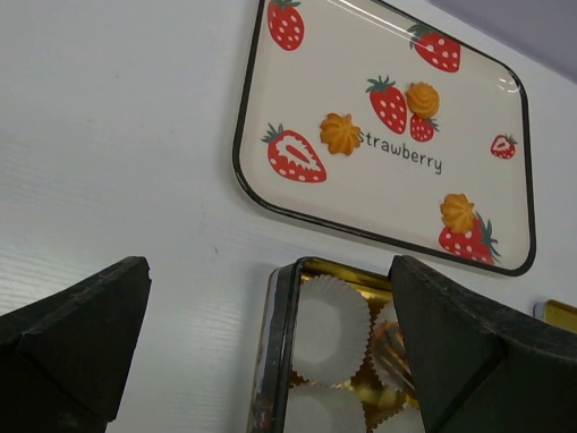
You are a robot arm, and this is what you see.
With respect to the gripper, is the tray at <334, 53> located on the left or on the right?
Right, no doubt.
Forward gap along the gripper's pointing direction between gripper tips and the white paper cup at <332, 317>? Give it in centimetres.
8.4 cm ahead.
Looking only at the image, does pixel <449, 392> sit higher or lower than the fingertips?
In the image, pixel <449, 392> appears lower than the fingertips.
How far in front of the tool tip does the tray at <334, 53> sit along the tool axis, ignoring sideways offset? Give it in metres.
Around 0.320 m forward.
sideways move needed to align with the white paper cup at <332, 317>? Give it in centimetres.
Something like 4.4 cm right.
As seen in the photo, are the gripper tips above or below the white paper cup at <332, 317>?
The gripper tips appear above the white paper cup at <332, 317> in the photo.
